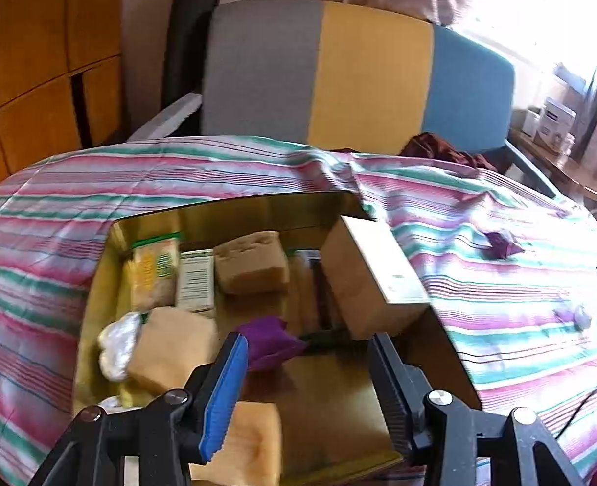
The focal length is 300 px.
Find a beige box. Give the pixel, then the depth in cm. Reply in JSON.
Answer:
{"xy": [373, 279], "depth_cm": 21.2}

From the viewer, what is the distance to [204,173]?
0.45 meters

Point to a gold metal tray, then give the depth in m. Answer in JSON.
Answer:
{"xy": [241, 210], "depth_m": 0.325}

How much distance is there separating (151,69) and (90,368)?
4.313 feet

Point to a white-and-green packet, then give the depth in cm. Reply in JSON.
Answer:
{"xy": [195, 279], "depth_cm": 25.0}

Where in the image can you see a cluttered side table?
[572, 171]

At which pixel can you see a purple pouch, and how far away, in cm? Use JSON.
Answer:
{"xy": [267, 343], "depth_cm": 20.0}

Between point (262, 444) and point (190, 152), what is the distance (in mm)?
463

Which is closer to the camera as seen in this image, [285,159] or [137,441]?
[137,441]

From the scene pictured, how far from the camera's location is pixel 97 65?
825 mm

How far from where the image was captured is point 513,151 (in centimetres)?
86.7

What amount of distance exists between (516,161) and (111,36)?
1.66m

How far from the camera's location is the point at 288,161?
0.49 meters

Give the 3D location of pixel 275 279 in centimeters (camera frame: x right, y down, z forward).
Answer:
(-2.1, 3.3, 27.1)

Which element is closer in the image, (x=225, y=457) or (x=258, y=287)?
(x=225, y=457)

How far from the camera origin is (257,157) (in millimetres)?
492

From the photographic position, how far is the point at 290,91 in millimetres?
882

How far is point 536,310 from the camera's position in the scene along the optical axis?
298mm

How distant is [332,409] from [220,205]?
0.748 feet

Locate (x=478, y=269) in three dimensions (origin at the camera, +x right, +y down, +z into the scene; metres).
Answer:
(0.234, 0.032, 0.342)

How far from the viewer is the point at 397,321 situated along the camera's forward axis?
217mm
